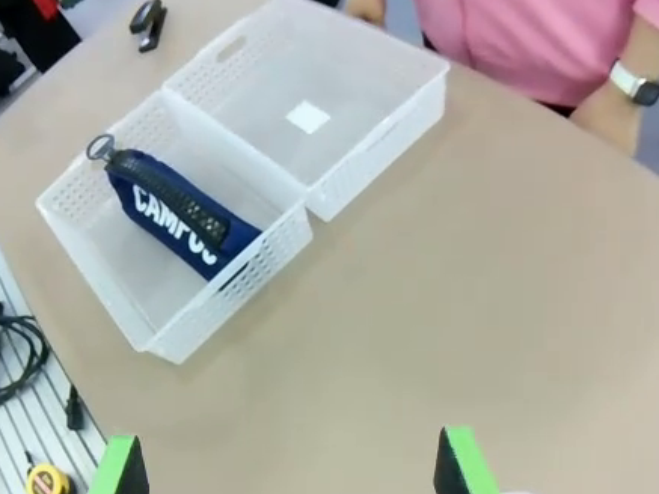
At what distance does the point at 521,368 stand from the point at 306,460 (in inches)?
8.02

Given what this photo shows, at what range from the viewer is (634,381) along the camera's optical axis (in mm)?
418

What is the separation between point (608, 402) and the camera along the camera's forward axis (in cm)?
41.5

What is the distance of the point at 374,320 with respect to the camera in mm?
508

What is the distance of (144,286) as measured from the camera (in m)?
0.592

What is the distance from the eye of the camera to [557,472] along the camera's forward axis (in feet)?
1.305

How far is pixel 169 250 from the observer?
0.608m

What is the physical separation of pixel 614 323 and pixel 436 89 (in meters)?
0.295

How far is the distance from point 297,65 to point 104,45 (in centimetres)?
41.9

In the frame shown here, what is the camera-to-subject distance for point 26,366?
0.733 meters

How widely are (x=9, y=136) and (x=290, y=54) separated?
0.517 meters

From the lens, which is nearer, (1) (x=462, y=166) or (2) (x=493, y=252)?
(2) (x=493, y=252)

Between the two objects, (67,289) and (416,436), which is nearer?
(416,436)

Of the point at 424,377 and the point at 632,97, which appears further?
the point at 632,97

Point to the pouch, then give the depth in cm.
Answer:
(180, 211), 51.8 cm

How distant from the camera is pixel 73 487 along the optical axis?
628 mm

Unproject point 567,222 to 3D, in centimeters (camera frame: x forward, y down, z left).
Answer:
(51.1, -2.7, -23.6)

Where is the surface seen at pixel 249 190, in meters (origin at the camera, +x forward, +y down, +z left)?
(0.623, -0.065, 0.091)
